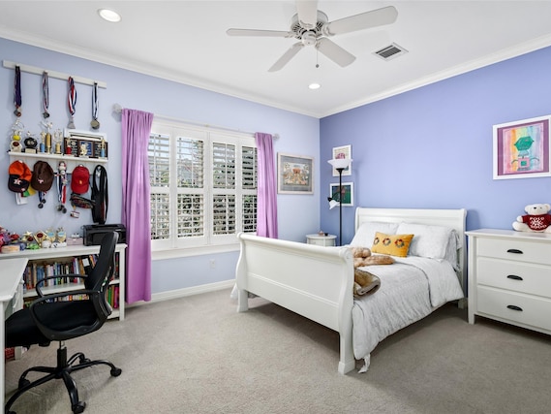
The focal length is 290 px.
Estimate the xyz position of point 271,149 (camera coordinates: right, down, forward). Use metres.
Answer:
(-0.06, -0.88, 4.53)

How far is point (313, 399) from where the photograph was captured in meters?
1.81

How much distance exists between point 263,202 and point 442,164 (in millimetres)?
2436

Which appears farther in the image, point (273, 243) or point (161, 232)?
point (161, 232)

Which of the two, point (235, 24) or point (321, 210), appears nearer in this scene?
point (235, 24)

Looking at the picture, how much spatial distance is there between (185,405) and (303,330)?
1305 millimetres

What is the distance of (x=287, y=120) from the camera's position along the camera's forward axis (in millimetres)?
4851

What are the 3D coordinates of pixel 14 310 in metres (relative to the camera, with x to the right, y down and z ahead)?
(-2.01, 0.80, 2.26)

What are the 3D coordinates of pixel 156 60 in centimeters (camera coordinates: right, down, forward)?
(-134, -164, 329)

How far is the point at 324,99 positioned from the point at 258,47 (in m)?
1.81

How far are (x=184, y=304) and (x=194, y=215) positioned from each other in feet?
3.69

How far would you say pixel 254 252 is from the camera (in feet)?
10.3

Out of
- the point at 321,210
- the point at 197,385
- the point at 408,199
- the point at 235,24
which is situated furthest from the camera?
the point at 321,210

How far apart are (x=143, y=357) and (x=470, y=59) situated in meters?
4.38

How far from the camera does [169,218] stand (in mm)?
3707

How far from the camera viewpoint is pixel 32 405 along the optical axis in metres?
1.76

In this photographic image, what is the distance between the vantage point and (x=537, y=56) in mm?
2902

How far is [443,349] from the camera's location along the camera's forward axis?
2429mm

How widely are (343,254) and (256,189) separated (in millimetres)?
2629

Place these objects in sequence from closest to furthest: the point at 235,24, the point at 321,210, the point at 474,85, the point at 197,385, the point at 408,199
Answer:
the point at 197,385 → the point at 235,24 → the point at 474,85 → the point at 408,199 → the point at 321,210

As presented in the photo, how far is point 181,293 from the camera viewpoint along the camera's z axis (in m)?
3.77

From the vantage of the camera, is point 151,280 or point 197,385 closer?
point 197,385

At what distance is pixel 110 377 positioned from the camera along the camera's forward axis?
206cm
